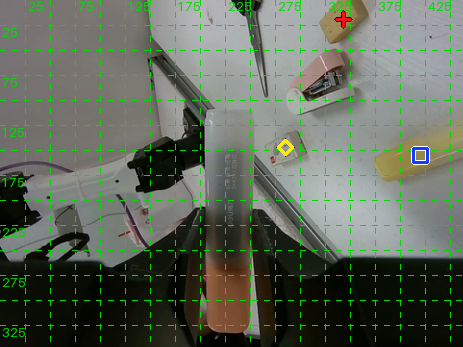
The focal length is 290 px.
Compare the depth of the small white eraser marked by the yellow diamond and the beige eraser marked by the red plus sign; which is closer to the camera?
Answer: beige eraser
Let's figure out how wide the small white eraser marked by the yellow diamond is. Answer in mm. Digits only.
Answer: 30
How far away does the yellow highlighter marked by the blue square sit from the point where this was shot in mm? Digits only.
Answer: 194
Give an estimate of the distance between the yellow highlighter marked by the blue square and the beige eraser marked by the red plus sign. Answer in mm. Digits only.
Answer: 115
